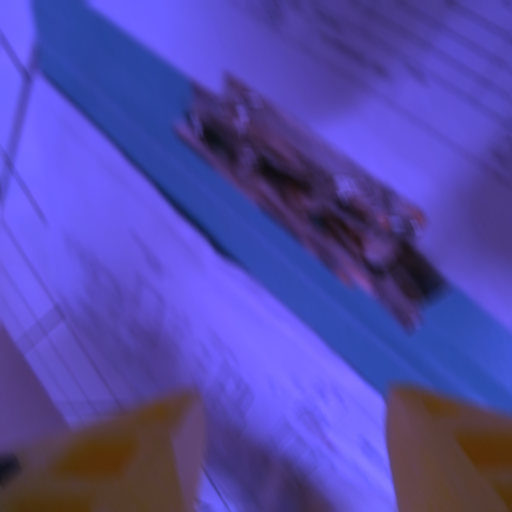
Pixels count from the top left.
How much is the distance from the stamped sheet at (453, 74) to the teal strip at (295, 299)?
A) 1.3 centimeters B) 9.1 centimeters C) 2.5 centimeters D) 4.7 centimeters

B)

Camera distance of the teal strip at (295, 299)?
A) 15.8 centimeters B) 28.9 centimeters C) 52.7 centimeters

A)

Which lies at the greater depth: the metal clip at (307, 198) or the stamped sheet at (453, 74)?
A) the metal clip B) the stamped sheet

A)

